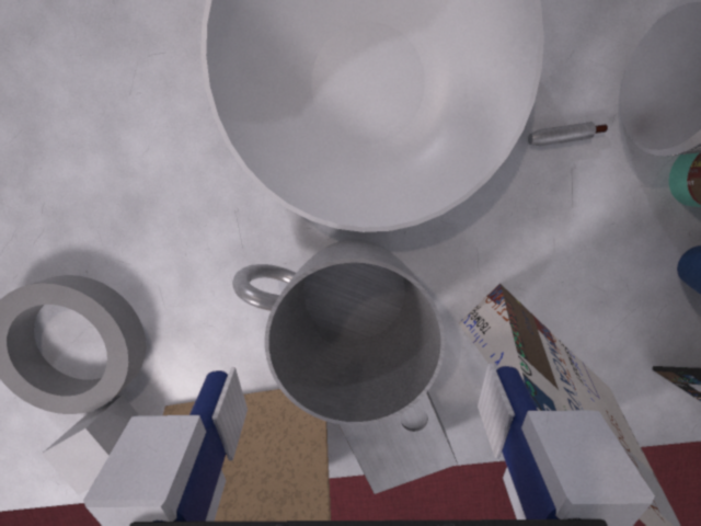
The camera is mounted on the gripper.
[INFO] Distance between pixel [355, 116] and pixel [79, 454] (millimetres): 324
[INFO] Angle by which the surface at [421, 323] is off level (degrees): 87
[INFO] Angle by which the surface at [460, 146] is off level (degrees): 44
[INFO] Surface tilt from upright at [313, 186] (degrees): 42
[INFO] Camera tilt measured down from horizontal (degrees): 77
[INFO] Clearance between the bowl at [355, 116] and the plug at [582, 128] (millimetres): 40
